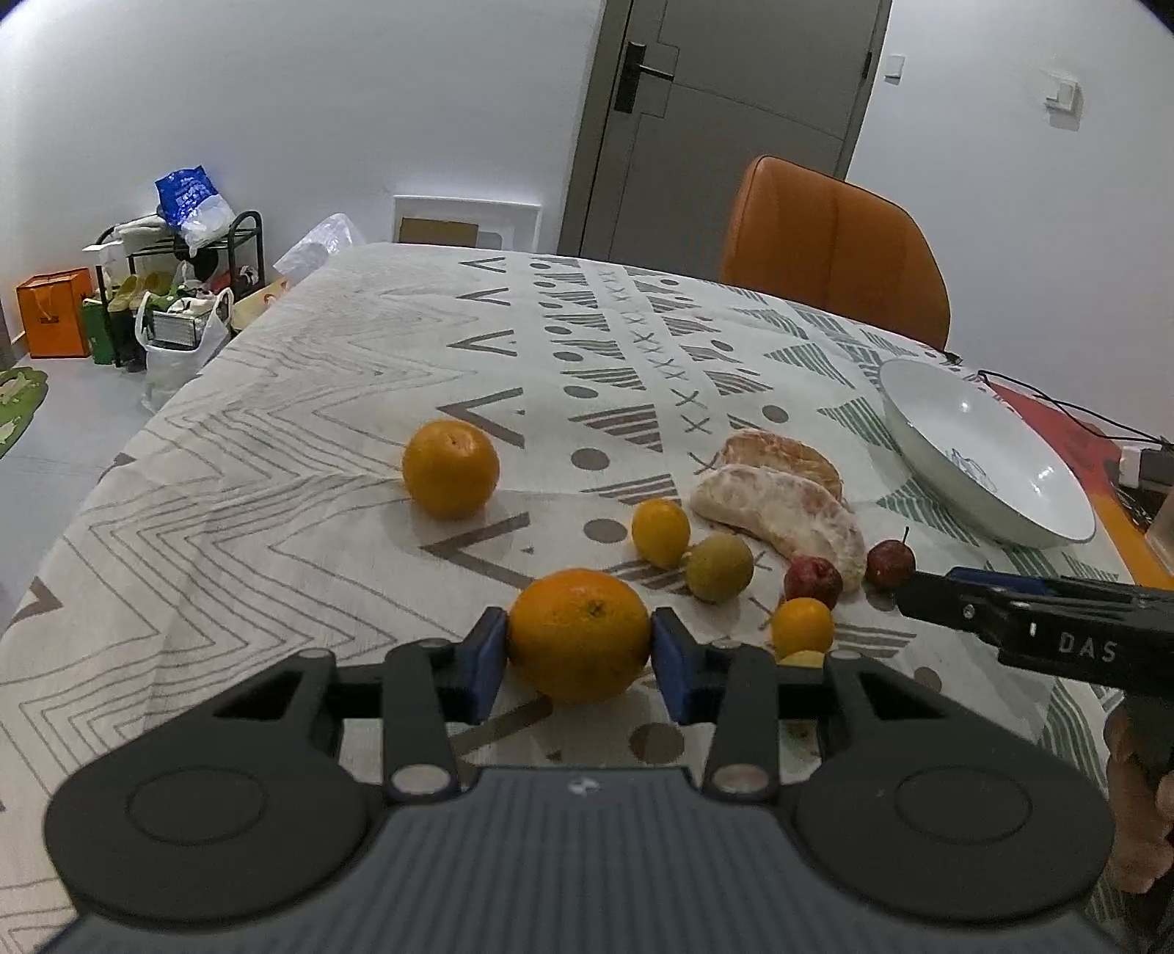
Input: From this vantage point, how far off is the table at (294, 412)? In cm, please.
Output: Maybe 25 centimetres.
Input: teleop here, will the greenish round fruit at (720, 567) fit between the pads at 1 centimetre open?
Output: no
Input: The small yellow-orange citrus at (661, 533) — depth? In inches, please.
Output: Somewhere near 8 inches.
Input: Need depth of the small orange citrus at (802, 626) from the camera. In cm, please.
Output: About 18 centimetres.
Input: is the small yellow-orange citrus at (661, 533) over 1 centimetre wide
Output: yes
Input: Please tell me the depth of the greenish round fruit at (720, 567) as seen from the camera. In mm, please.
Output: Roughly 201 millimetres.
